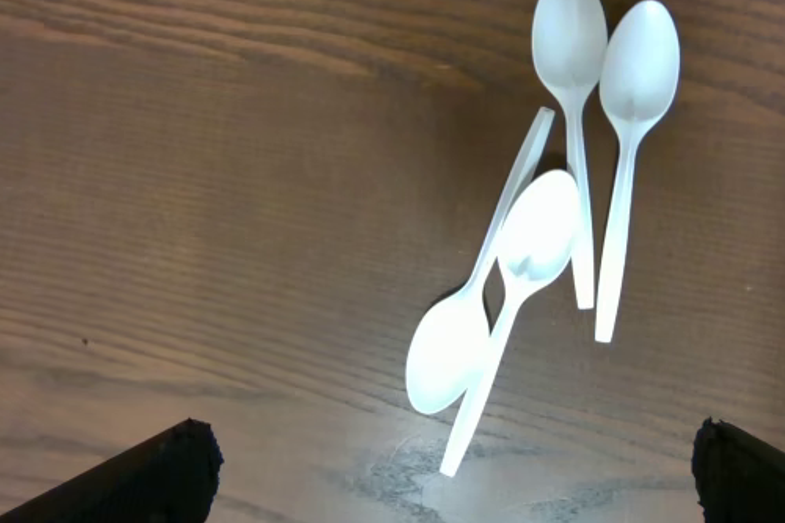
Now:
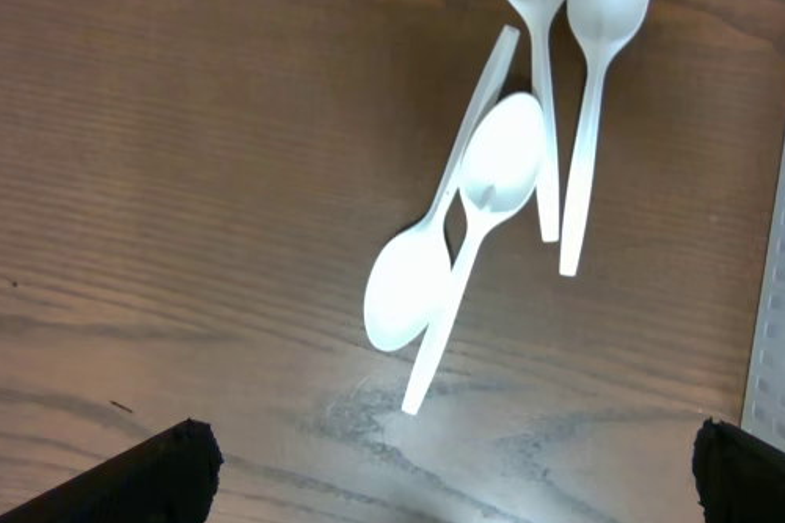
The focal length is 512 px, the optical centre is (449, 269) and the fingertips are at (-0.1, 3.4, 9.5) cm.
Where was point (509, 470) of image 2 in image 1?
out of view
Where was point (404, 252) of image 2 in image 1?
[445, 317]
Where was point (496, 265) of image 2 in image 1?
[533, 330]
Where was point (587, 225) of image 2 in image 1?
[622, 293]
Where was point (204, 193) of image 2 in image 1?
[260, 260]
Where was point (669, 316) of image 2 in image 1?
[706, 384]
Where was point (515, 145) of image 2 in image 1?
[552, 217]
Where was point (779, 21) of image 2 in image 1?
out of view
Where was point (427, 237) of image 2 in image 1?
[467, 304]
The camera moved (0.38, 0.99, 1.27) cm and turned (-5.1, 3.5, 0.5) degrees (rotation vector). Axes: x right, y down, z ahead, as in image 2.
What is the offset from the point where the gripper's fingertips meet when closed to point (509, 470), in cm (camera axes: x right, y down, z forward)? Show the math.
In image 1: out of view, so can't triangulate
Depth ≈ 26.6 cm
Right of the camera = (x - centre x) * depth / focal length = (509 - 449) * 26.6 / 512 = 3.1 cm
Down from the camera = (y - centre y) * depth / focal length = (470 - 269) * 26.6 / 512 = 10.4 cm
From the fingertips = (right, down, depth) - fingertips = (3.1, 10.4, 26.6) - (-0.1, 3.4, 9.5) = (3.2, 7.0, 17.1) cm
Between the fingers? no
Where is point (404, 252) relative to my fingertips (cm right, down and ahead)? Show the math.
In image 1: (445, 317)
Lens distortion: small
Without the rotation = (445, 317) rotated by (5.1, -3.5, -0.5) degrees = (414, 272)
Parallax in y = 272 - 252 = 20 px
Pixels from centre = 272 - 269 = 3 px
Depth = (focal length * move down - pixels from centre * move ahead) / parallax = (512 * 0.99 - 3 * 1.27) / 20 = (506.88 - 3.81) / 20 = 503.07 / 20 = 25.2 cm
Right of the camera = (x - centre x) * depth / focal length = (404 - 449) * 25.2 / 512 = -2.2 cm
Down from the camera = (y - centre y) * depth / focal length = (252 - 269) * 25.2 / 512 = -0.8 cm
From the fingertips = (right, down, depth) - fingertips = (-2.2, -0.8, 25.2) - (-0.1, 3.4, 9.5) = (-2.1, -4.2, 15.7) cm
Between the fingers? no
